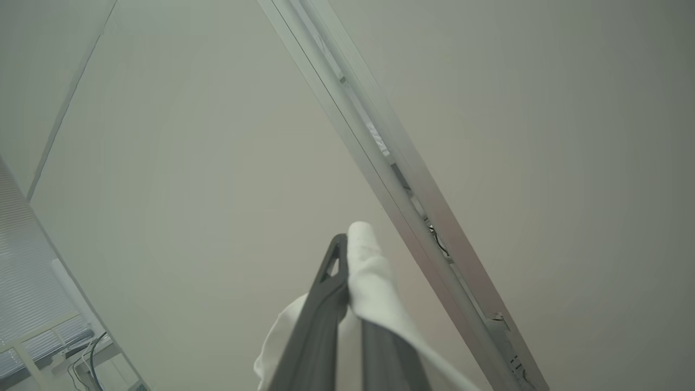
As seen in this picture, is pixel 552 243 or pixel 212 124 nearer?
pixel 552 243

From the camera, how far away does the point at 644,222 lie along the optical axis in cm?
26.6

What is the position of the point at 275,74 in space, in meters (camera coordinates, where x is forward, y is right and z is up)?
(0.346, -0.093, 0.186)

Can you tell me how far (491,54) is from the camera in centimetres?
28.4

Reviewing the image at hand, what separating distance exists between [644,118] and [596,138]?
1.62 inches

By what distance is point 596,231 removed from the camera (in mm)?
288

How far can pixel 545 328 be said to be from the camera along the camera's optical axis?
1.123ft

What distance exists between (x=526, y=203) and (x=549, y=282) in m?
0.104

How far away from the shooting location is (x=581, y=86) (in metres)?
0.259

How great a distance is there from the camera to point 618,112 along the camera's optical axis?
0.252 m

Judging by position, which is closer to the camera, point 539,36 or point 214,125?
point 539,36

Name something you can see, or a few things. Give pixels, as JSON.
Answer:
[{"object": "white cloth", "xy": [375, 282]}, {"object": "metal rail", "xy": [412, 184]}]

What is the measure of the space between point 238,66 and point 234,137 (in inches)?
3.81

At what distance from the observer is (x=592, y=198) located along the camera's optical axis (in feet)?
0.924

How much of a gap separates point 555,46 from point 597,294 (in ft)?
0.920

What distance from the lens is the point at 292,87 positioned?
0.343 meters

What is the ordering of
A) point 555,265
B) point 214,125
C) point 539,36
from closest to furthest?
point 539,36 → point 555,265 → point 214,125

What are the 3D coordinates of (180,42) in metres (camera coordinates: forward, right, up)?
(0.383, -0.243, 0.256)
